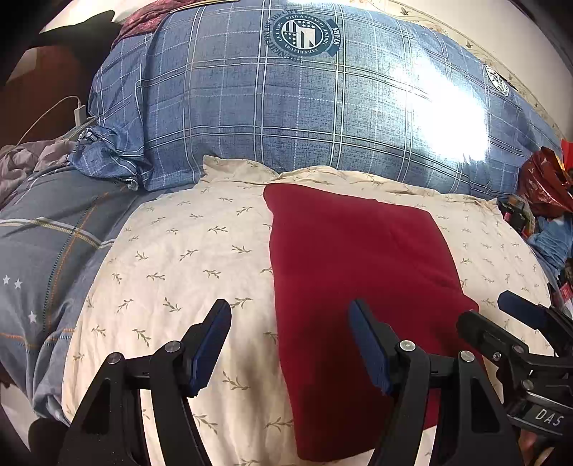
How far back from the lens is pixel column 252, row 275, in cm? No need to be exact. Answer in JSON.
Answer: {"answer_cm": 24}
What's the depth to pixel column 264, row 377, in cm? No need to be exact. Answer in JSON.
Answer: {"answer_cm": 17}
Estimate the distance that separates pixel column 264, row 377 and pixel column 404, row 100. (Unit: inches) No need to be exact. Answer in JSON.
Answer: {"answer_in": 21}
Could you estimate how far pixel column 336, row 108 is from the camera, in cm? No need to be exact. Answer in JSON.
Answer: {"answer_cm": 37}
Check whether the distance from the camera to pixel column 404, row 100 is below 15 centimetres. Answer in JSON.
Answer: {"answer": false}
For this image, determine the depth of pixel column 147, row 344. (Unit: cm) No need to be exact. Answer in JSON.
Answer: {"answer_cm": 17}
